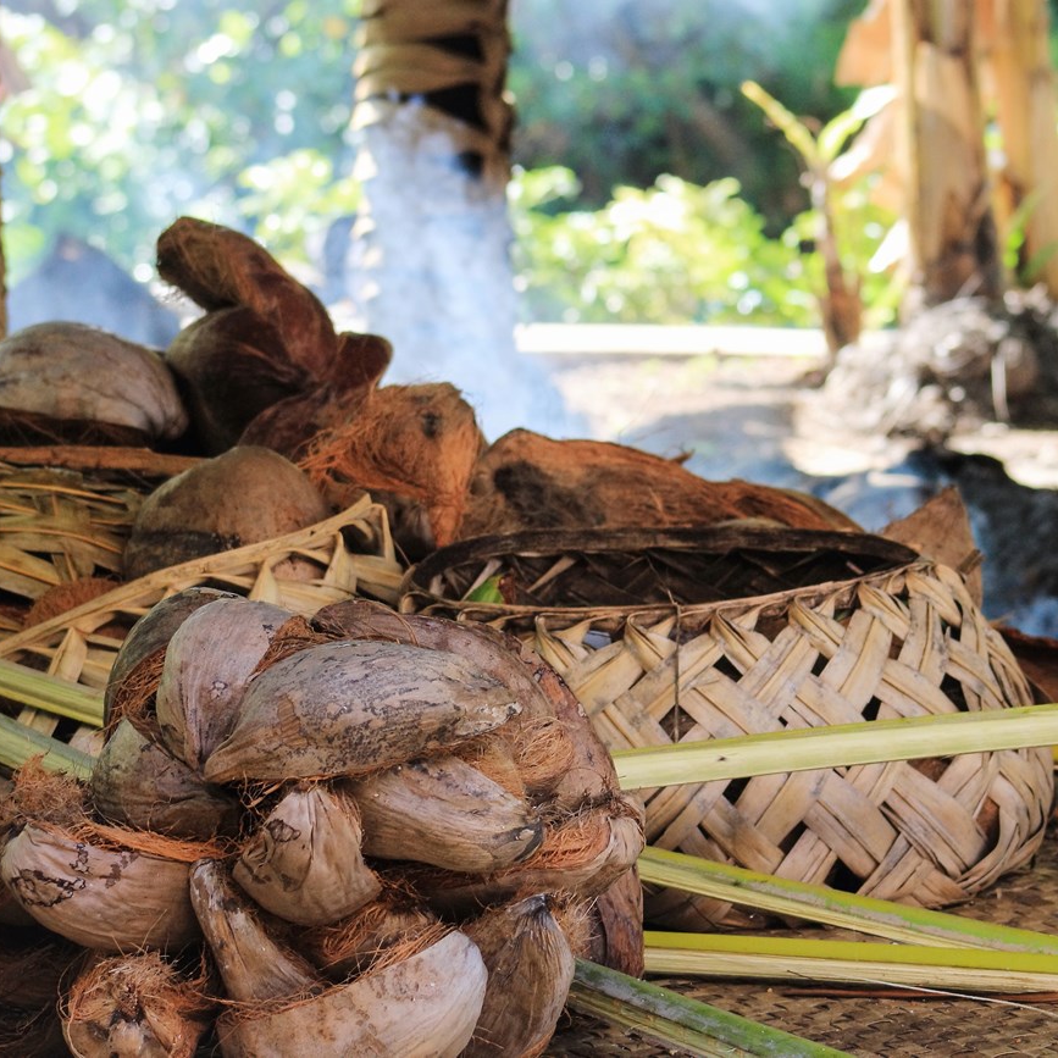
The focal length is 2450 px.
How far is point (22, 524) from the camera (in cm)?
158.5
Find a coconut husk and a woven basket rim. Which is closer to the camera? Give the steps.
Coconut husk: pixel (616, 491), depth ≈ 178.2 cm
Woven basket rim: pixel (647, 539), depth ≈ 160.9 cm
Depths: 160.9 < 178.2
Closer to the camera: woven basket rim
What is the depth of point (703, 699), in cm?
148.2
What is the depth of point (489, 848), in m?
1.174
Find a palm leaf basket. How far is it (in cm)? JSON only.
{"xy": [774, 676], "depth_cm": 149.6}
